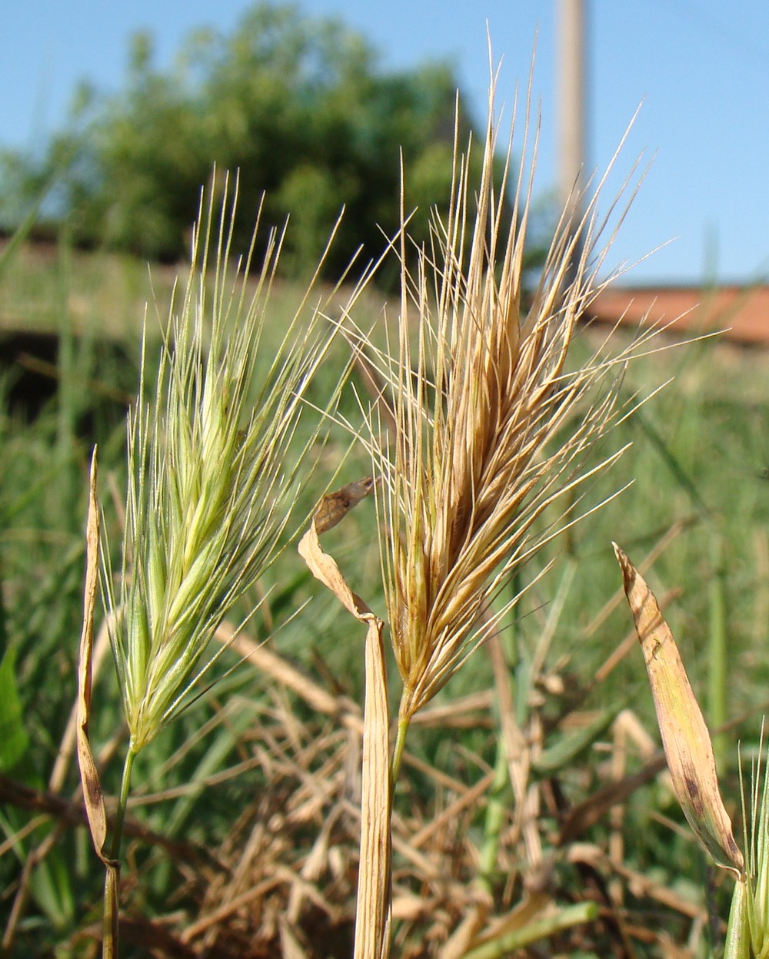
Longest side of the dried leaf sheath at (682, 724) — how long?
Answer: Around 4.7 centimeters
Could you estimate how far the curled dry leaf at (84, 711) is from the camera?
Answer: Around 19.6 centimeters
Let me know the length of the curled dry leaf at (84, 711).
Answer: Around 6.4 centimeters
